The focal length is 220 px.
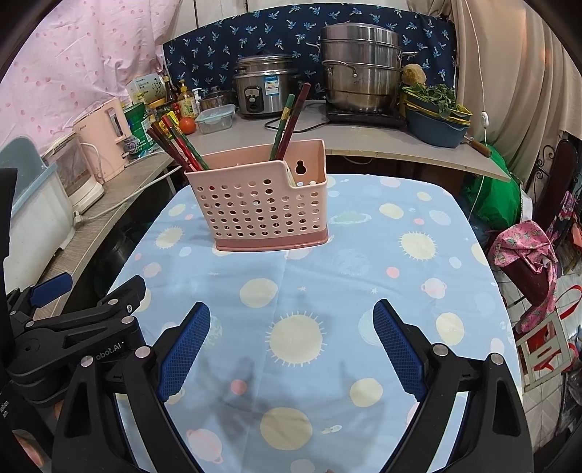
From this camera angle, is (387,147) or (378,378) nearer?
(378,378)

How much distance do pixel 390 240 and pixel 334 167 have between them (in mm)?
326

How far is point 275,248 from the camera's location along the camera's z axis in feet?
1.114

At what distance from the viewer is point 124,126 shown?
470 millimetres

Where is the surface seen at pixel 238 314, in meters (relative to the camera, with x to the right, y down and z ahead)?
(-0.069, 0.089, 0.272)

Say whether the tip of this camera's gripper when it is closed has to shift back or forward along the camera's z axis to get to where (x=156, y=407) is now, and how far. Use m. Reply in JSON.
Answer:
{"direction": "back", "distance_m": 0.084}

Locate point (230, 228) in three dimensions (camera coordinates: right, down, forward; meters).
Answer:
(-0.090, -0.023, 0.320)

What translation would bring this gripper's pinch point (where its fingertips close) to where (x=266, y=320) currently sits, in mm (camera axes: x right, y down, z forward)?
(-33, 56, 134)

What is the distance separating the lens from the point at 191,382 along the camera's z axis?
0.690ft

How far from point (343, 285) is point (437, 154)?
1.681 feet

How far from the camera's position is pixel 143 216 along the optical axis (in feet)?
1.968

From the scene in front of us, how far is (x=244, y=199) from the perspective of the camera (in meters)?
0.281

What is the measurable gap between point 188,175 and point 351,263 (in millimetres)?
250

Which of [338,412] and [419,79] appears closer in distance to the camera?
[338,412]

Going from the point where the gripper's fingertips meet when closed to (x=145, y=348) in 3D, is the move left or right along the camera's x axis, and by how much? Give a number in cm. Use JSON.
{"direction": "left", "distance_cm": 5.9}

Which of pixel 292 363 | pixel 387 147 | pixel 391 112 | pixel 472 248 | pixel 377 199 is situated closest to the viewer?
pixel 292 363

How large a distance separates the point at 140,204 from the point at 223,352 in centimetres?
58.3

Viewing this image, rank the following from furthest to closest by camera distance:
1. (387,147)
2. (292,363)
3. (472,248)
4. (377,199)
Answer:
1. (387,147)
2. (377,199)
3. (472,248)
4. (292,363)

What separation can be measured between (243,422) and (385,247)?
0.303m

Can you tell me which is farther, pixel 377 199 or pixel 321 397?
pixel 377 199

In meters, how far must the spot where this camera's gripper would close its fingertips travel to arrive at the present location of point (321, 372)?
0.134

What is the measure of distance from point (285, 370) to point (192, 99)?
106.0 cm

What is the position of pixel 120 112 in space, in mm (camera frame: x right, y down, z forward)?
(-513, -394, 433)

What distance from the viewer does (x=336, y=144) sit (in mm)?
533

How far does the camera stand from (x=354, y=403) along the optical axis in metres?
0.183

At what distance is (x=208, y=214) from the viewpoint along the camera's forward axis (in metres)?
0.307

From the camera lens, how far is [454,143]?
1.712 ft
